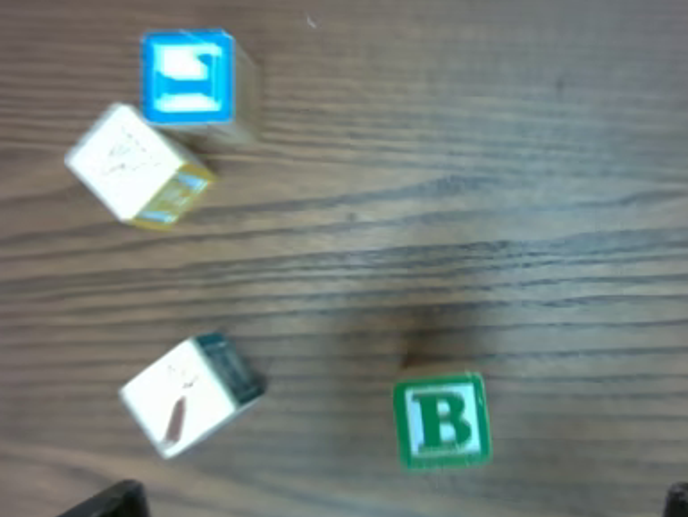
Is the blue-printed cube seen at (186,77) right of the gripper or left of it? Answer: left
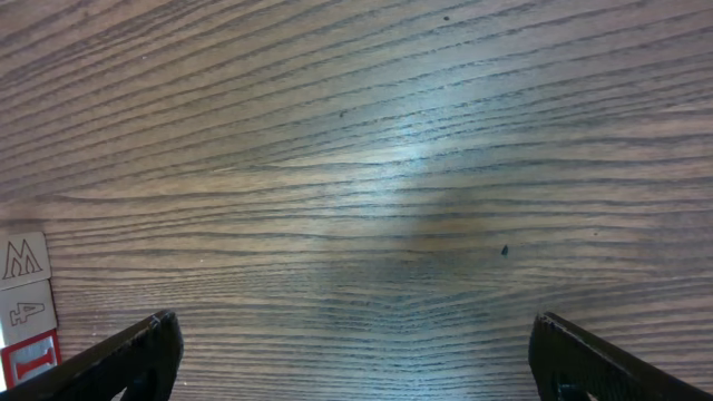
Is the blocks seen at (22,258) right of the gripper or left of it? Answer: left
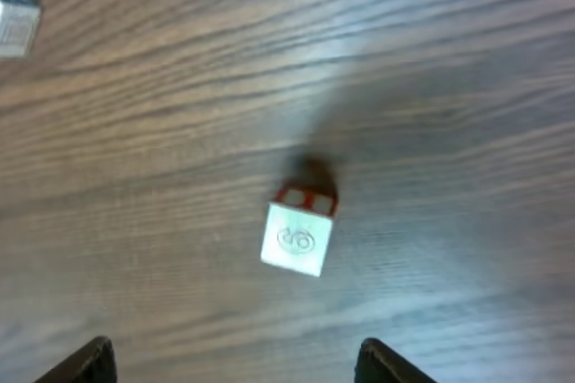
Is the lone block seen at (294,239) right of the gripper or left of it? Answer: right
